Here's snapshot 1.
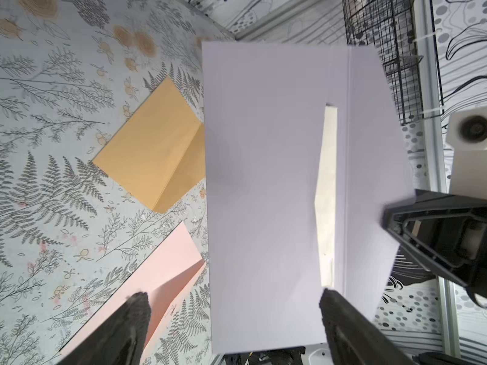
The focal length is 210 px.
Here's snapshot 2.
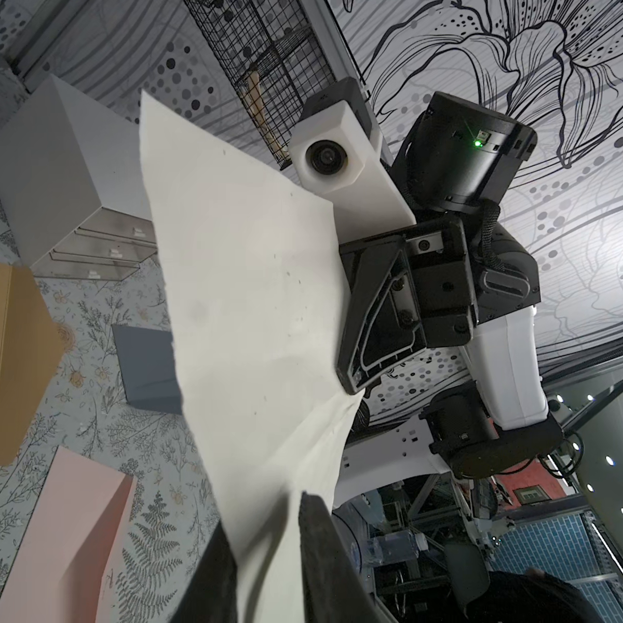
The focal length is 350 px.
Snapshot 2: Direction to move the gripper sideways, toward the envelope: left.
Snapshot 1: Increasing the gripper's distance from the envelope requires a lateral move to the right.
